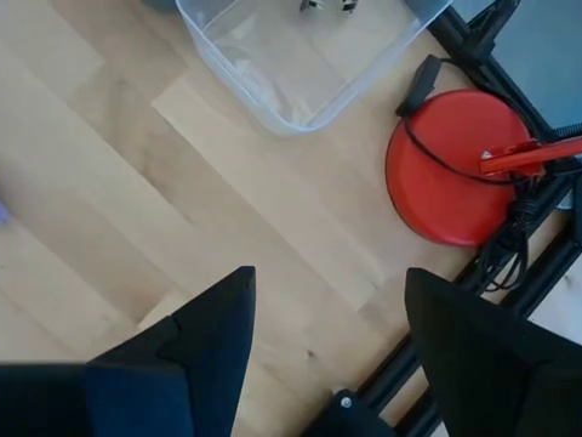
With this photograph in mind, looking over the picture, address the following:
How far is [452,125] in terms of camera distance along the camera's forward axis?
13.97 inches

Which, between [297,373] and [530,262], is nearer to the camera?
[297,373]

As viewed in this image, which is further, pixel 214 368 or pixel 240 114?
pixel 240 114

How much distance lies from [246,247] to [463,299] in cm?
27.5

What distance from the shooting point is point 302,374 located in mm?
357

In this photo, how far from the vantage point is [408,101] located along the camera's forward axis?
34.6cm

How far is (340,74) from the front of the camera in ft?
1.179

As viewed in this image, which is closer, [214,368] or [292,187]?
[214,368]

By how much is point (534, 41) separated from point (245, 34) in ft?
4.535

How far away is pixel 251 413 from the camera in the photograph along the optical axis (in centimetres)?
34.9

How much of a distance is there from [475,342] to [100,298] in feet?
1.054

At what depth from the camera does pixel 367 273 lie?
1.206 feet

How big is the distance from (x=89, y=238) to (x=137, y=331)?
0.087m

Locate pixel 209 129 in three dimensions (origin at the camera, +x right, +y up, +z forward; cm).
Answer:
(-7.0, 7.7, 34.1)

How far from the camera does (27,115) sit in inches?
12.39

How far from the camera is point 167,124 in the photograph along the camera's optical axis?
334mm

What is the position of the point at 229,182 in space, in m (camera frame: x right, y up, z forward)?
(-0.053, 0.031, 0.344)

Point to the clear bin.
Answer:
(274, 61)
